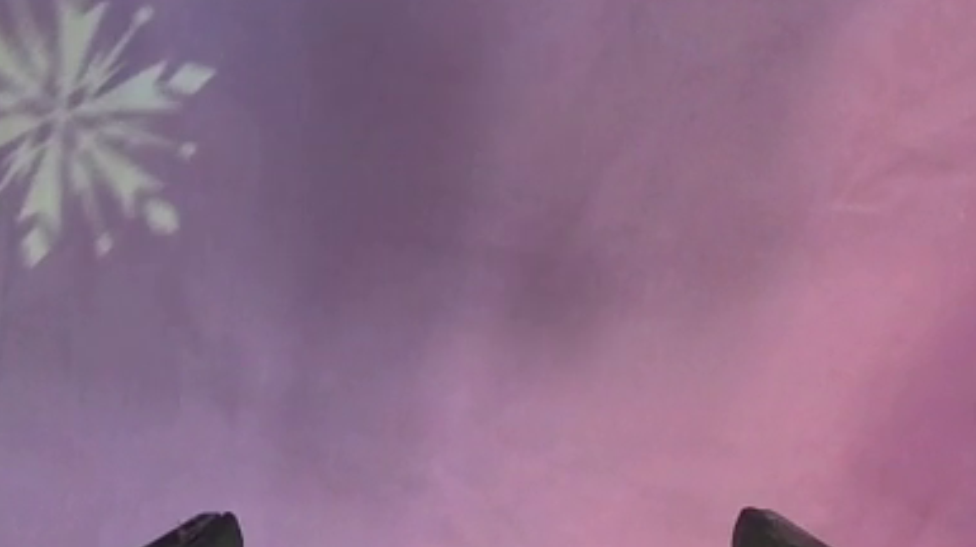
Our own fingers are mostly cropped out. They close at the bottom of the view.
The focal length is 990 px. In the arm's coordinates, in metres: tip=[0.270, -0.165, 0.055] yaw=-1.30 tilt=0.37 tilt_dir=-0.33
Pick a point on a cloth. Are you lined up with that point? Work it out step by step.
Cloth: pixel (490, 307)
Spot straight below the gripper: (440, 406)
Error right in the image ≈ 0.010 m
Error up in the image ≈ 0.020 m
Image right, in the arm's axes = (cos(yaw), sin(yaw)) = (cos(-1.30), sin(-1.30)) = (0.267, -0.964)
Image up, in the arm's axes = (-sin(yaw), cos(yaw)) = (0.964, 0.267)
Move = error right · image right + error up · image up = 0.010 · (0.267, -0.964) + 0.020 · (0.964, 0.267) = (0.022, -0.004) m
New position = tip + move = (0.270, -0.165) + (0.022, -0.004) = (0.292, -0.169) m
Length of the move = √(0.022² + (-0.004)²) = 0.022 m
Lined up (within 0.02 m)? 0.022 ≥ 0.02, so no
